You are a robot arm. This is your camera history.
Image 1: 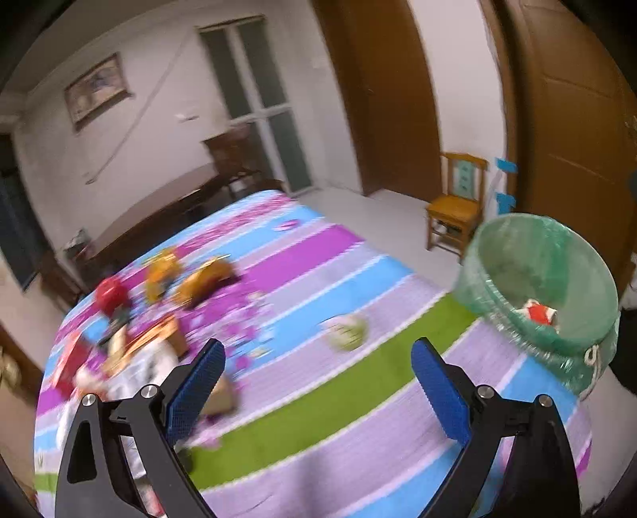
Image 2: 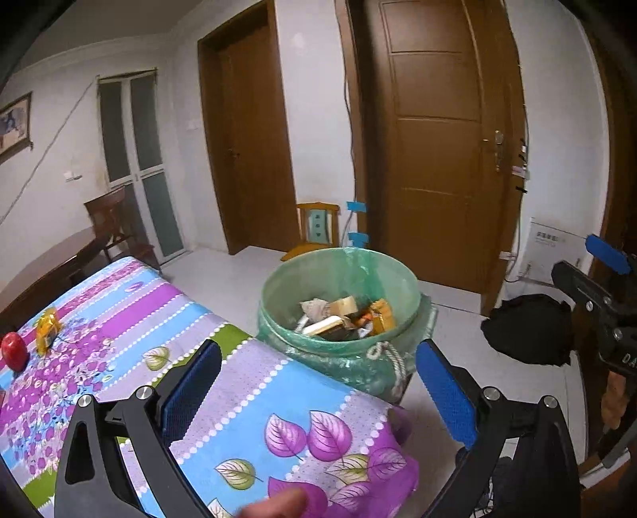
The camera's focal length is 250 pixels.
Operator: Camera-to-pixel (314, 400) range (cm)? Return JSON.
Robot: {"answer_cm": 18.7}
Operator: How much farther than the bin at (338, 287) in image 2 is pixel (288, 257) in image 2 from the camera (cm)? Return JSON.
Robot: {"answer_cm": 86.0}
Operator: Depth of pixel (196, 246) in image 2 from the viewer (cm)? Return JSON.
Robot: {"answer_cm": 230.9}
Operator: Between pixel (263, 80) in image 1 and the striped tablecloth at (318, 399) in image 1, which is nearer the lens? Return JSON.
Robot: {"answer": "striped tablecloth at (318, 399) in image 1"}
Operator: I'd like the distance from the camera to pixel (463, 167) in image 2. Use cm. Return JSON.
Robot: {"answer_cm": 100.5}
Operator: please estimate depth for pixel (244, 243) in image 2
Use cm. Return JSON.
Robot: {"answer_cm": 212.8}
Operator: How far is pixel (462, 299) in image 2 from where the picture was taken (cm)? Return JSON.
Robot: {"answer_cm": 125.7}
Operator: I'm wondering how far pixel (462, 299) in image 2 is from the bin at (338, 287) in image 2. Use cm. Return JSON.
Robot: {"answer_cm": 115.2}
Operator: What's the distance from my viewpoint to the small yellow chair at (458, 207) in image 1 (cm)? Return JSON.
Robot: {"answer_cm": 105.5}
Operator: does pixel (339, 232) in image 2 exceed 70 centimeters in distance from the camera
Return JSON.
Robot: {"answer": true}
